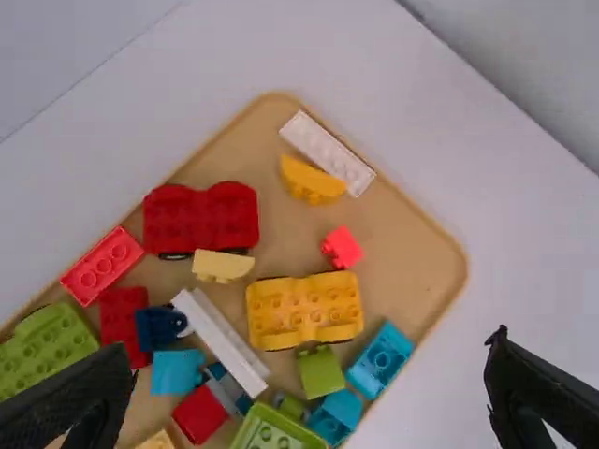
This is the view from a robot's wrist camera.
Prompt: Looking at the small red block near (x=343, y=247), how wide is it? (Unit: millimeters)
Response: approximately 29 millimeters

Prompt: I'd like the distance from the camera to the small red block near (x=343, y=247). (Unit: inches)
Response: approximately 12.3 inches

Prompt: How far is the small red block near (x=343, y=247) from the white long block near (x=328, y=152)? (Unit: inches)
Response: approximately 3.8 inches

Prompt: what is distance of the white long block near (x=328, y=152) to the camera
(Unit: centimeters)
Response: approximately 34.8 centimeters

